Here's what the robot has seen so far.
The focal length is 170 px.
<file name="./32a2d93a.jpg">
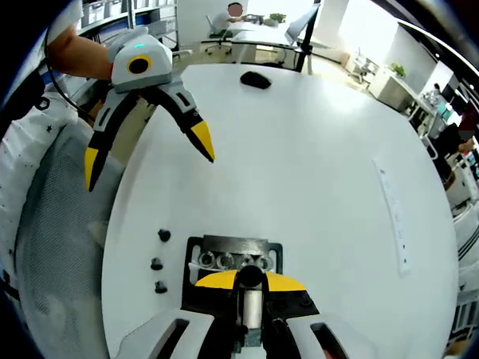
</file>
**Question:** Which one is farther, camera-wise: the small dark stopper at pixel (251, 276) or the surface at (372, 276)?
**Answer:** surface at (372, 276)

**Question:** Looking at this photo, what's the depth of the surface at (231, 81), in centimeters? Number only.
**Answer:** 47.3

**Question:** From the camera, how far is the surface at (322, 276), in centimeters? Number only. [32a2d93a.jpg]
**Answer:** 20.7

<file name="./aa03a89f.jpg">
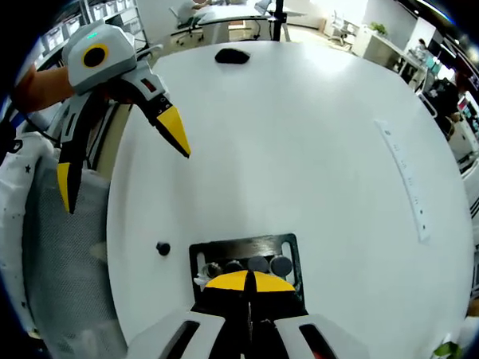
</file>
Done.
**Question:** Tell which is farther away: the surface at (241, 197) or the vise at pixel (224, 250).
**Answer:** surface at (241, 197)

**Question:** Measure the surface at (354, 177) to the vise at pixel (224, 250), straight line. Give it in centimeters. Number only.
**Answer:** 23.4

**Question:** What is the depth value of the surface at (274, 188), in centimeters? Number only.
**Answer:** 23.2

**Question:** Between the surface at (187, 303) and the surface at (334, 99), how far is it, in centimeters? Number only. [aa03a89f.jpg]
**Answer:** 48.2

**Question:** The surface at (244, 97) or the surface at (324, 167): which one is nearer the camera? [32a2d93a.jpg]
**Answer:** surface at (324, 167)

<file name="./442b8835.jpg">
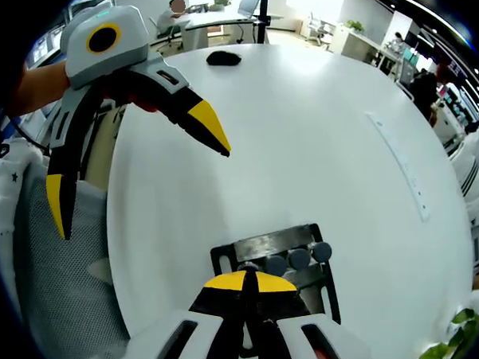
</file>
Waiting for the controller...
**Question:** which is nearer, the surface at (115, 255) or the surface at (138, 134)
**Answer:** surface at (115, 255)

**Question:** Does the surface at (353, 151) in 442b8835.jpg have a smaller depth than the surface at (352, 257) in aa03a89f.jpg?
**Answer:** No

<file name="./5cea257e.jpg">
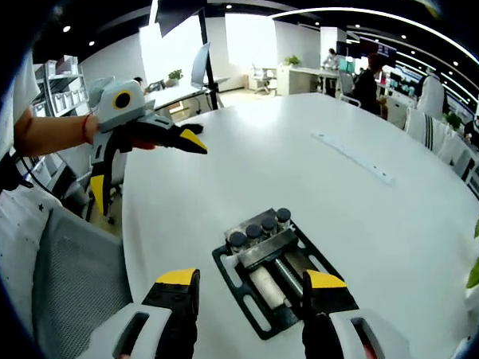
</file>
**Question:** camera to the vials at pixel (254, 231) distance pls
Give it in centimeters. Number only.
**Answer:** 19.2

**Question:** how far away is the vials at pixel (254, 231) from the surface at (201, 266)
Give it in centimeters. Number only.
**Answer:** 10.5

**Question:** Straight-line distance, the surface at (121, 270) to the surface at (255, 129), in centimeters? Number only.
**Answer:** 54.2

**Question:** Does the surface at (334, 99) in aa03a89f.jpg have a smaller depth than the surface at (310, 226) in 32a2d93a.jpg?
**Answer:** No

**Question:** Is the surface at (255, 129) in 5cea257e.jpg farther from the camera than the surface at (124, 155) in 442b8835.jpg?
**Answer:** Yes

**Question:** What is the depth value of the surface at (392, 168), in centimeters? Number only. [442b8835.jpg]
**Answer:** 24.7

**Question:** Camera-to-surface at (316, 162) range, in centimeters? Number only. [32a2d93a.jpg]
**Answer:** 31.8

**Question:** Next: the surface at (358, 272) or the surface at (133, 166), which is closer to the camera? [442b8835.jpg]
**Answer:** surface at (358, 272)

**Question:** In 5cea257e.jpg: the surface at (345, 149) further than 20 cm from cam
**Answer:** Yes

